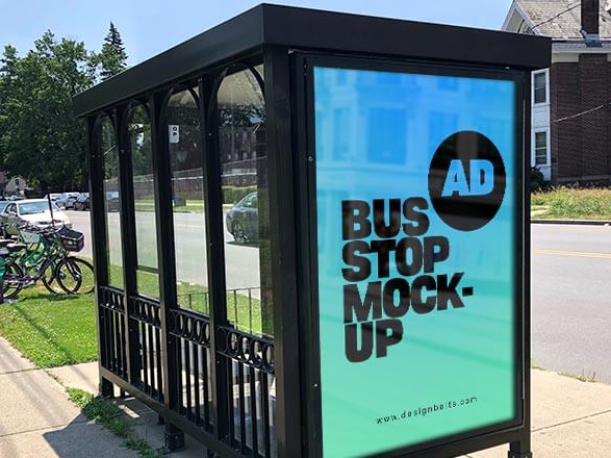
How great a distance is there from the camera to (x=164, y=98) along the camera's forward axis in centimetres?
428

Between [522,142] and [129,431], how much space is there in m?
3.29

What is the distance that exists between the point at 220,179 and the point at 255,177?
19 cm

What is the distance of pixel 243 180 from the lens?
386cm

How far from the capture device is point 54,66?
2724 inches

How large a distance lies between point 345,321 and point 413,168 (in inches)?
31.9

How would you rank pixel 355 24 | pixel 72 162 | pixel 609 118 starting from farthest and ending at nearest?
pixel 72 162 → pixel 609 118 → pixel 355 24

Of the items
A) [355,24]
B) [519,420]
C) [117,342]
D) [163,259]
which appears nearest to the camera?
[355,24]

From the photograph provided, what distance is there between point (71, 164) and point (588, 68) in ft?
164

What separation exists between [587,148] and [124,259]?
31.6m

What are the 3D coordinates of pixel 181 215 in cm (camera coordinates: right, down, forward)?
(-78, -8, 444)

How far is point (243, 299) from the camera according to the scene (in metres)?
3.92

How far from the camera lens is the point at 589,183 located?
1267 inches

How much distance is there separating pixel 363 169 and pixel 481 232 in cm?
80

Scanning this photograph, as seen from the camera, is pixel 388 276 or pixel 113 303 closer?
pixel 388 276

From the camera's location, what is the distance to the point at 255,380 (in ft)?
12.2

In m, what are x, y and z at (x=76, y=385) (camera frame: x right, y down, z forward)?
(-1.99, 1.36, 6.17)

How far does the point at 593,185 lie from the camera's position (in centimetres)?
3169

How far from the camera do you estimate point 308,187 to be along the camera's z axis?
10.1 feet

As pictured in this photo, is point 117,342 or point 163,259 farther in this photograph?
point 117,342

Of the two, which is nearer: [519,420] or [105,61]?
[519,420]

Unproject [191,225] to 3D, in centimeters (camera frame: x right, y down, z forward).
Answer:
(-70, -2, 432)

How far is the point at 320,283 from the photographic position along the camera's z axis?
10.2 ft
